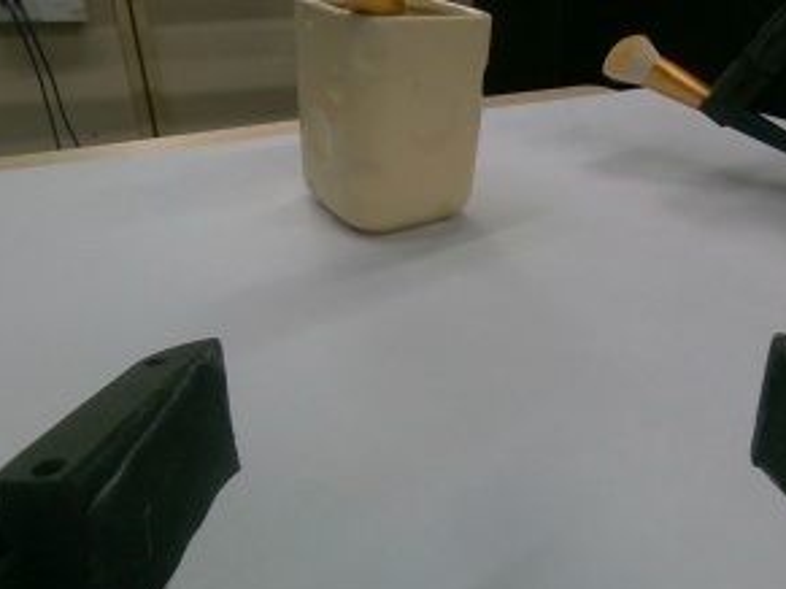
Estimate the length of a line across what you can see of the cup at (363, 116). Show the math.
Physical size ≈ 9.6 cm
Edge pixels: (301, 116), (479, 116)
Size in pixels = 479 - 301 = 178 px
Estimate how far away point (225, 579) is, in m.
0.154
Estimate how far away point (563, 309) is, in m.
0.275
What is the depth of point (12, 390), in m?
0.205
